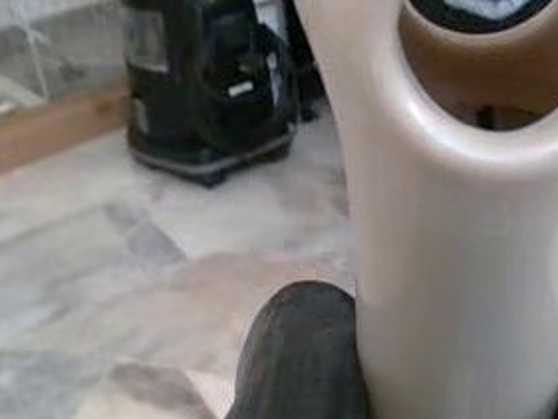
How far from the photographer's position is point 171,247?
1.454m

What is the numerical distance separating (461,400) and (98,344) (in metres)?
1.222

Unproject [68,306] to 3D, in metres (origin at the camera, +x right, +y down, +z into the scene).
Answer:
(-0.328, 0.157, 1.333)

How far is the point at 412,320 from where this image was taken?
6.9cm

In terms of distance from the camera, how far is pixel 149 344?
1.235 m

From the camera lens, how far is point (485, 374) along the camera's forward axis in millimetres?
69

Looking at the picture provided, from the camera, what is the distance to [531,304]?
66 mm

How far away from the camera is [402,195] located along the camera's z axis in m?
0.062

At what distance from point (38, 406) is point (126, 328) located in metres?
0.179

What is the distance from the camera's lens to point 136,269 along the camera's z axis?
1404 mm

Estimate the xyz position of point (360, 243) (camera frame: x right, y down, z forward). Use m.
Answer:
(0.007, 0.003, 0.072)

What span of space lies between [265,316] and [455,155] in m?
0.046

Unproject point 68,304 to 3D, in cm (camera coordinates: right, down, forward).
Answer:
(-32.9, 15.4, 133.8)

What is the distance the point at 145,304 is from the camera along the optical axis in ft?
4.335

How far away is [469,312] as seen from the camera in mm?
66
